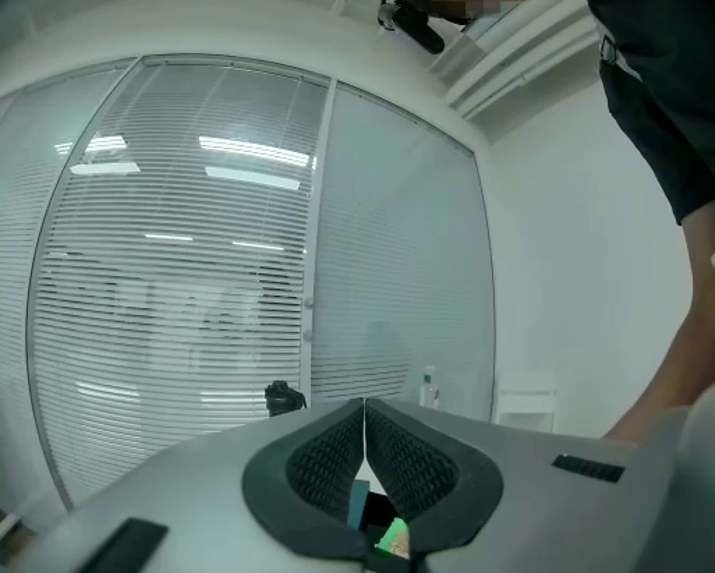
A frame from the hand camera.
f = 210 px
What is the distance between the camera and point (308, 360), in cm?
65.8

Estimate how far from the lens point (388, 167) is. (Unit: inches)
37.3

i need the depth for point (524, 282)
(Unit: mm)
1116

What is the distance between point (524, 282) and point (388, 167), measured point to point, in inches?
42.0

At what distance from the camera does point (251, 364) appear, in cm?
59.5

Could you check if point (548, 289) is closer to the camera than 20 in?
nope

